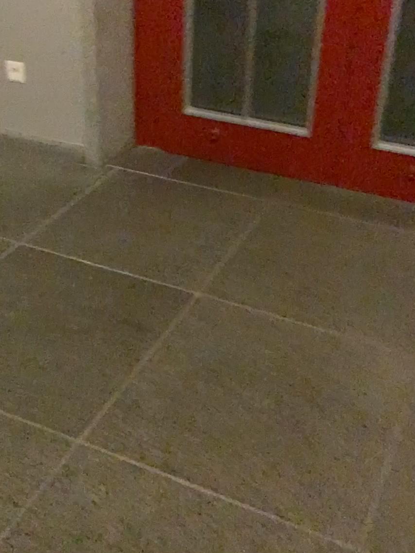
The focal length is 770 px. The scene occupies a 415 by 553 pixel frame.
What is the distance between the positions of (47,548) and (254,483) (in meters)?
0.48

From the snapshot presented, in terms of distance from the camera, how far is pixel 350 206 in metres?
2.93

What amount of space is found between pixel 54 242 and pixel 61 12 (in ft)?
3.04

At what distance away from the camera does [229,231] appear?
2.74 meters

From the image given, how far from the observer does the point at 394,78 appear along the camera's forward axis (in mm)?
2768

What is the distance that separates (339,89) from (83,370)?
1473 mm

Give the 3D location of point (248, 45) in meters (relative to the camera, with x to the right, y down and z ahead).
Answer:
(0.16, -0.89, 2.94)

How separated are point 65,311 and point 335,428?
2.82 ft

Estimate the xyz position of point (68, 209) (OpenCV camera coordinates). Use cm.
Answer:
(-51, -25, 284)

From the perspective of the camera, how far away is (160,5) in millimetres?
2982

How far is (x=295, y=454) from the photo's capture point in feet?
6.16

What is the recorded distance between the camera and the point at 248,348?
2205mm

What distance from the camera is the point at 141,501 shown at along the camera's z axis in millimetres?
1740

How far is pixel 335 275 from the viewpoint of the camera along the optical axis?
8.28 ft

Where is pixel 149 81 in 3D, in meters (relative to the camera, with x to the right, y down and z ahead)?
(-0.24, -0.81, 3.16)

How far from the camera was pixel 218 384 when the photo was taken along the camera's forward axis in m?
2.07
